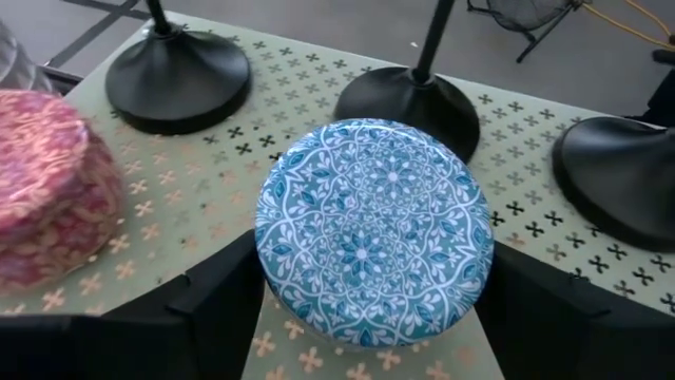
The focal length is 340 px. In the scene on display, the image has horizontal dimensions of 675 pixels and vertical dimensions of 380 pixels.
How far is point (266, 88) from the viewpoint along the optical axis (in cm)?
17.8

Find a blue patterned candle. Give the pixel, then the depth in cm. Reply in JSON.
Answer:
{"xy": [374, 232], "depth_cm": 9.1}

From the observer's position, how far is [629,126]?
6.15 inches

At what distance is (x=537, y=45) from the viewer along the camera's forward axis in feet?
6.274

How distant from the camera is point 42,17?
70.79 inches

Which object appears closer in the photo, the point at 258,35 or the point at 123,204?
the point at 123,204

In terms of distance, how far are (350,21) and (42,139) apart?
2.059 meters

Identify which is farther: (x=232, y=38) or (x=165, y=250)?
(x=232, y=38)

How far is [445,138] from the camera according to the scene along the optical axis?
5.95 inches

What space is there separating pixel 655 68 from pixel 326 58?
247.4cm

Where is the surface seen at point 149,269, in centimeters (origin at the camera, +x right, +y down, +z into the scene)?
(-6.9, 3.1, 12.7)

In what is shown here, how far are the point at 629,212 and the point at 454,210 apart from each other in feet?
0.311

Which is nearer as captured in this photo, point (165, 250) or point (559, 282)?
point (559, 282)

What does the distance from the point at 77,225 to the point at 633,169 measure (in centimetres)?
20.8

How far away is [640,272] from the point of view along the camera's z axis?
134mm

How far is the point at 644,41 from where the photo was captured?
1984 mm

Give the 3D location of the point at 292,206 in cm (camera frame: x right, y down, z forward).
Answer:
(-1.1, 0.5, 9.1)

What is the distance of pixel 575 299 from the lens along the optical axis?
0.211 feet
